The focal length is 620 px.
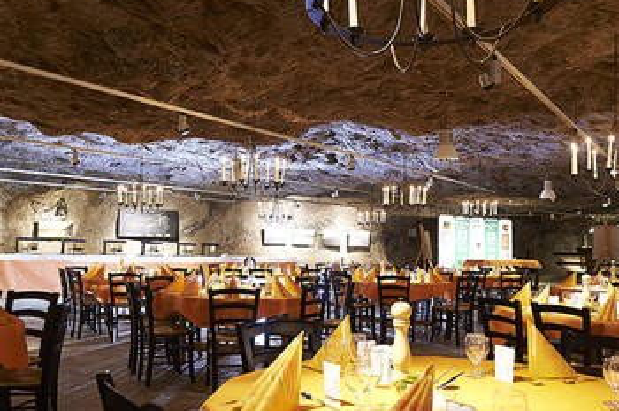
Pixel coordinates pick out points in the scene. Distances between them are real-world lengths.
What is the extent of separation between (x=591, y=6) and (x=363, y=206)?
50.8 ft

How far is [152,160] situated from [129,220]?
2954mm

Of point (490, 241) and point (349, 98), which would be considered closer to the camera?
point (349, 98)

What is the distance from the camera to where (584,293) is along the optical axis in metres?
6.19

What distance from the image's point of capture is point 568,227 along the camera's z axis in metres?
23.0

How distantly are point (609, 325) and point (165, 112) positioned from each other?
613 cm

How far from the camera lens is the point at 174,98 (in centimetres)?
765

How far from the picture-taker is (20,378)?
3.99 meters

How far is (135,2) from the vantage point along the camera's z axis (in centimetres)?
514

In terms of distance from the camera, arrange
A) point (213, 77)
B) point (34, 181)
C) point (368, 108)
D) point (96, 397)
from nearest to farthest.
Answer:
point (96, 397)
point (213, 77)
point (368, 108)
point (34, 181)

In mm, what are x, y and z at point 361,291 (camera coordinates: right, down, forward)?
(815, 1369, 9727)

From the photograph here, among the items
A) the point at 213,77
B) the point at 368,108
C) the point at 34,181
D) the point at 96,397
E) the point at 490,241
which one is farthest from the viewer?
the point at 490,241

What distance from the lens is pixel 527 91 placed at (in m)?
7.78

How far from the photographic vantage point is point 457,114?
855 centimetres

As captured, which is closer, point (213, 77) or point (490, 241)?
point (213, 77)

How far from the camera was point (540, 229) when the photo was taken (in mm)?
23313

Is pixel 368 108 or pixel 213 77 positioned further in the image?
pixel 368 108

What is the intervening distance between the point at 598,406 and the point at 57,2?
192 inches

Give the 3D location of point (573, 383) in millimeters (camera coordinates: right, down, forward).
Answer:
(1114, 755, 2594)

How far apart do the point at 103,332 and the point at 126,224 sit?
24.5 feet

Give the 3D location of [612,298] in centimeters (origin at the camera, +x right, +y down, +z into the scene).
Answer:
(259, 81, 530)

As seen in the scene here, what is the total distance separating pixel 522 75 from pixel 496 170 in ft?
27.3

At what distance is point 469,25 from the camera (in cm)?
250
